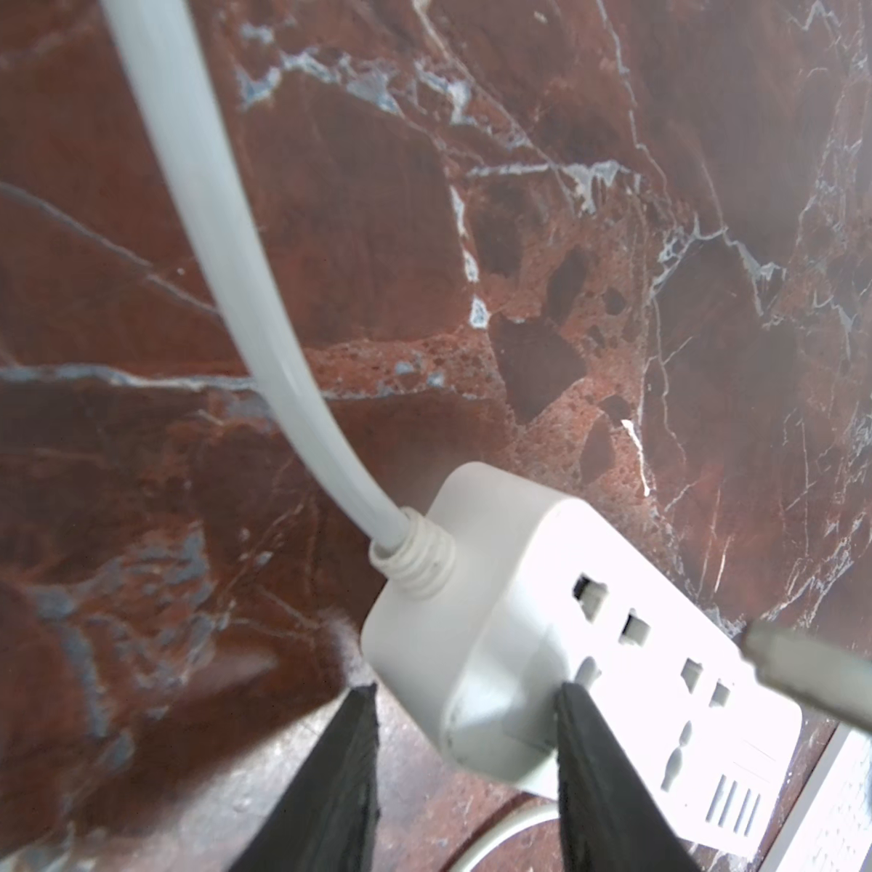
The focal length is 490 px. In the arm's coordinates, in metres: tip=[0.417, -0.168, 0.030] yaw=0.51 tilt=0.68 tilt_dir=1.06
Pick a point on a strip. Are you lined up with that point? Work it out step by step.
Strip: at (564, 642)
Spot straight below the gripper: (464, 710)
Gap right in the image ≈ 0.015 m
Gap up in the image ≈ 0.014 m
Image right, in the arm's axes = (cos(yaw), sin(yaw)) = (cos(0.51), sin(0.51)) = (0.873, 0.488)
Image up, in the arm's axes = (-sin(yaw), cos(yaw)) = (-0.488, 0.873)
Move = gap right * image right + gap up * image up = 0.015 * (0.873, 0.488) + 0.014 * (-0.488, 0.873) = (0.006, 0.020) m
Target = tip + move = (0.417, -0.168) + (0.006, 0.020) = (0.423, -0.148) m
Distance to move = sqrt(0.006^2 + 0.020^2) = 0.021 m
Lined up (within 0.02 m)? 0.021 >= 0.02, so no
